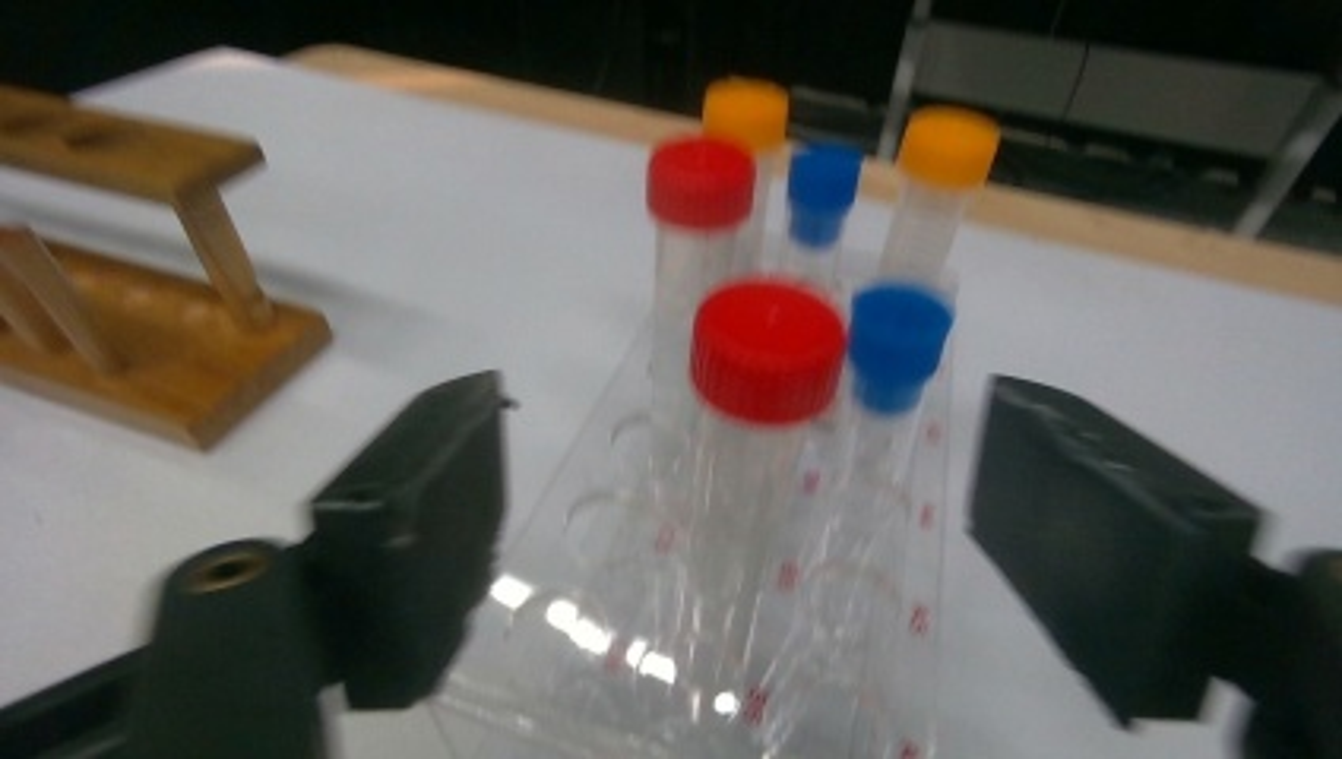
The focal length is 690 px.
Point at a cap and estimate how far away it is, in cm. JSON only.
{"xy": [767, 355], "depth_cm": 8.7}
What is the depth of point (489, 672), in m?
0.11
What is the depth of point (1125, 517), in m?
0.07
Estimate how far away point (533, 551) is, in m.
0.13
